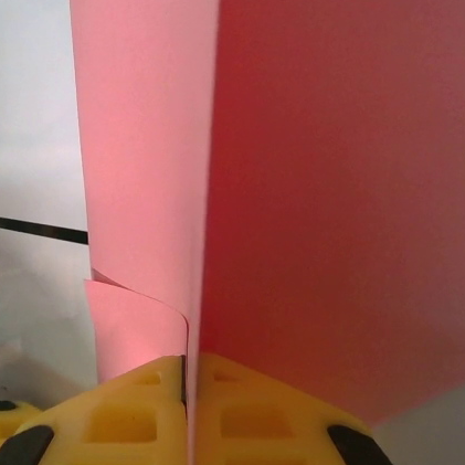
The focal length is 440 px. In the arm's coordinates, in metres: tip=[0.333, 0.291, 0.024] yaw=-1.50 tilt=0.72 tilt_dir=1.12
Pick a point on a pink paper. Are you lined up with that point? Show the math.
Pink paper: pixel (138, 329)
Where the gripper would land if lowered vertically: (212, 363)
Offset right in the picture ≈ -0.024 m
Offset up in the picture ≈ 0.004 m
Picture right, in the arm's axes = (cos(yaw), sin(yaw)) = (cos(-1.50), sin(-1.50)) = (0.071, -0.997)
Picture up, in the arm's axes = (-sin(yaw), cos(yaw)) = (0.997, 0.071)
Move = offset right · picture right + offset up · picture up = -0.024 · (0.071, -0.997) + 0.004 · (0.997, 0.071) = (0.002, 0.024) m
Target = tip + move = (0.333, 0.291) + (0.002, 0.024) = (0.335, 0.315) m
Length of the move = √(0.002² + 0.024²) = 0.024 m
Lined up (within 0.02 m)? 0.024 ≥ 0.02, so no
